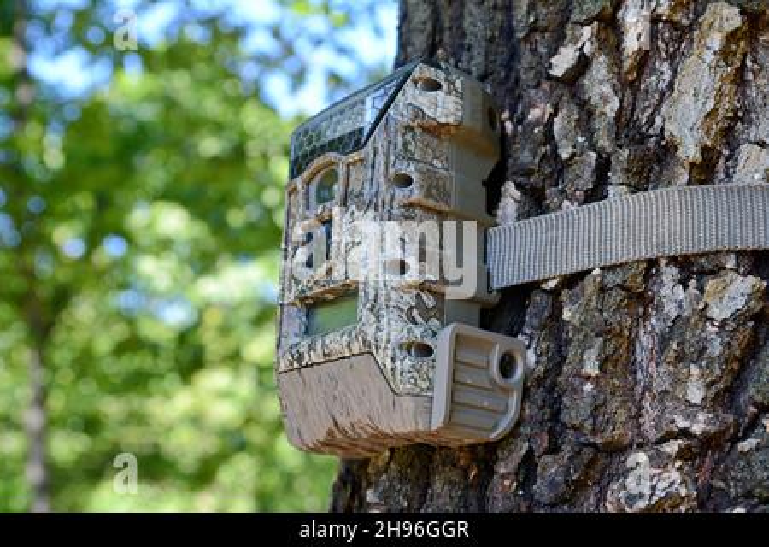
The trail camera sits 632 mm from the camera.
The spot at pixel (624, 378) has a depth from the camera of 612 mm.
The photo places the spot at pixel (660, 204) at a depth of 609 mm.
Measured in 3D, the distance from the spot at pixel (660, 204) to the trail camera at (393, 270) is 95 mm.
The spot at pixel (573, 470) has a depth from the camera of 614 mm.
